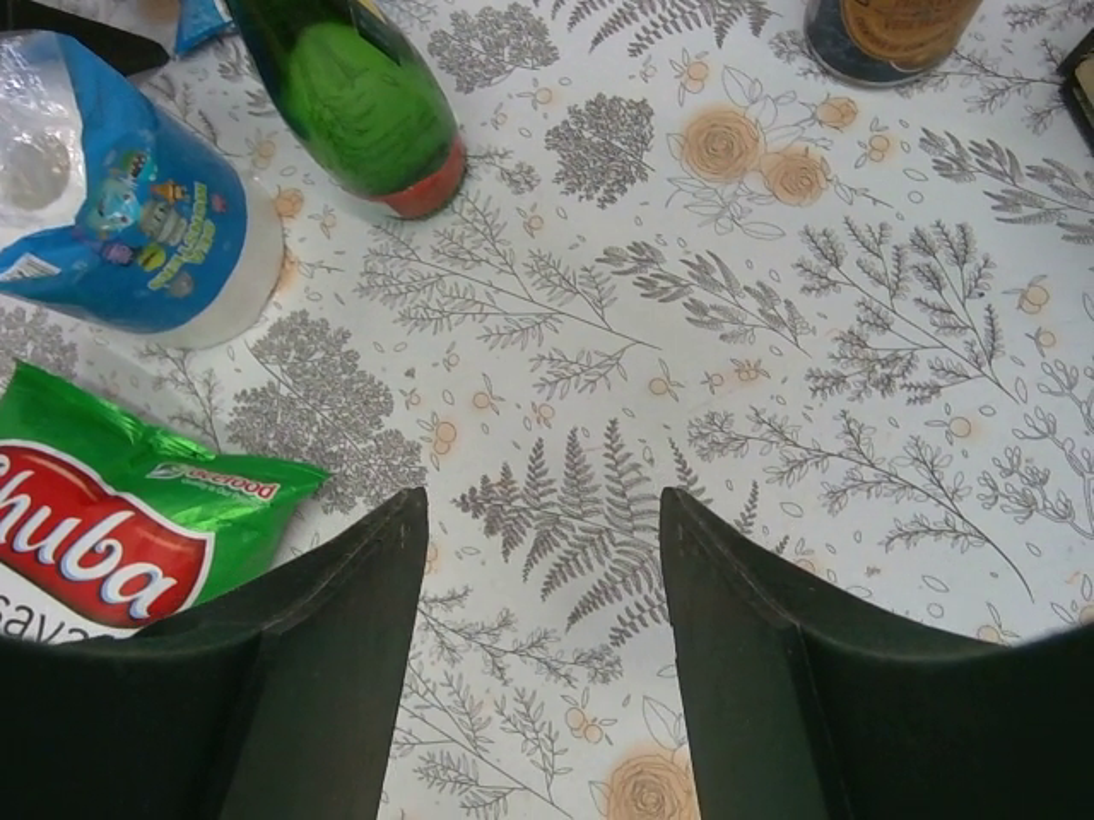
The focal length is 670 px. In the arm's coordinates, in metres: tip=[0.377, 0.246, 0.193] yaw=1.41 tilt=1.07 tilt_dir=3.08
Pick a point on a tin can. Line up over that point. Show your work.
Tin can: at (879, 43)
Where the gripper would land: (615, 525)
Offset right in the image ≈ 0.126 m
Offset up in the image ≈ 0.211 m
Image right, in the arm's axes = (cos(yaw), sin(yaw)) = (cos(1.41), sin(1.41)) = (0.160, 0.987)
Image up, in the arm's axes = (-sin(yaw), cos(yaw)) = (-0.987, 0.160)
Move = offset right * image right + offset up * image up = 0.126 * (0.160, 0.987) + 0.211 * (-0.987, 0.160) = (-0.188, 0.158) m
New position = tip + move = (0.377, 0.246) + (-0.188, 0.158) = (0.189, 0.404) m
Distance to move = sqrt((-0.188)^2 + 0.158^2) = 0.246 m
Already lined up (within 0.02 m)? 0.246 >= 0.02, so no
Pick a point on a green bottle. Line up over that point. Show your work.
Green bottle: at (351, 86)
Where the gripper would land: (615, 525)
Offset right in the image ≈ -0.090 m
Offset up in the image ≈ 0.167 m
Image right, in the arm's axes = (cos(yaw), sin(yaw)) = (cos(1.41), sin(1.41)) = (0.160, 0.987)
Image up, in the arm's axes = (-sin(yaw), cos(yaw)) = (-0.987, 0.160)
Move = offset right * image right + offset up * image up = -0.090 * (0.160, 0.987) + 0.167 * (-0.987, 0.160) = (-0.179, -0.062) m
New position = tip + move = (0.377, 0.246) + (-0.179, -0.062) = (0.198, 0.184) m
Distance to move = sqrt((-0.179)^2 + (-0.062)^2) = 0.189 m
Already lined up (within 0.02 m)? 0.189 >= 0.02, so no
